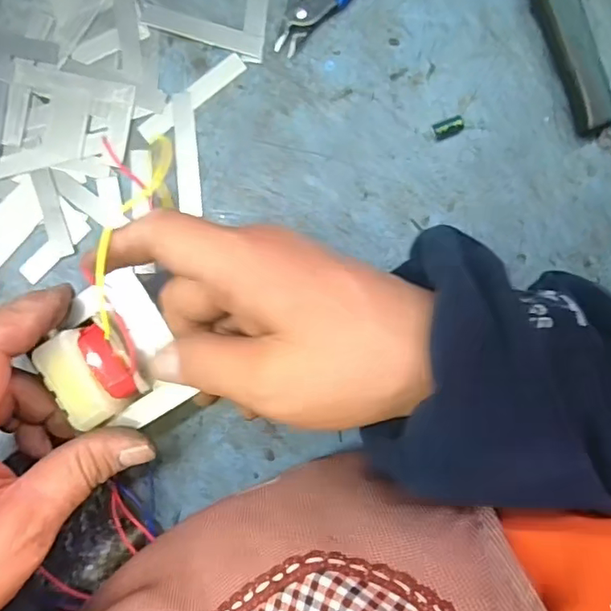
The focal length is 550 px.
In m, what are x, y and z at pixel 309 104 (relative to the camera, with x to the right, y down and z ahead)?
(0.002, -0.106, 0.290)

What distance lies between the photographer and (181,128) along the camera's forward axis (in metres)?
0.293

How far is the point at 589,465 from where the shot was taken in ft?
0.626

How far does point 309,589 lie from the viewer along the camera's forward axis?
0.185m

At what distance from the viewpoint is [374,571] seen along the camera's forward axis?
187 mm

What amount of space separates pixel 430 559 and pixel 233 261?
0.417 feet

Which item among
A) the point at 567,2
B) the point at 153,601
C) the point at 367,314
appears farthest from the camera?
the point at 567,2

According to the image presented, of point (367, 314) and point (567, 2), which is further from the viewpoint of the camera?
point (567, 2)

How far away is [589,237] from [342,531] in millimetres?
197

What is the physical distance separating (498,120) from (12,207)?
10.41 inches

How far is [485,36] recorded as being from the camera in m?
0.284

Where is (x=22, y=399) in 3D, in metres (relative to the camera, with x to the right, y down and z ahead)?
(-0.131, 0.044, 0.253)

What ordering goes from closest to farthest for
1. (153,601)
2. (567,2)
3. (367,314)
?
1. (367,314)
2. (153,601)
3. (567,2)

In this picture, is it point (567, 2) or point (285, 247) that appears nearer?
point (285, 247)

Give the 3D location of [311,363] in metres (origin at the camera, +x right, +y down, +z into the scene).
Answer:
(0.002, 0.021, 0.196)

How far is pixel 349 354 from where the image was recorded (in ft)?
0.644

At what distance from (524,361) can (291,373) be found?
0.275ft

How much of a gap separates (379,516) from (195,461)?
124 mm

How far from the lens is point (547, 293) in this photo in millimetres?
233

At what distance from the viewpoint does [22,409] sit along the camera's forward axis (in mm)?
254

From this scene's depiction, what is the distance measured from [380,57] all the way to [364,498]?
0.218 metres

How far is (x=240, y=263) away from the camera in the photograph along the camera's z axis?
0.205 meters

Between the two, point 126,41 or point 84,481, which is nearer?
point 84,481
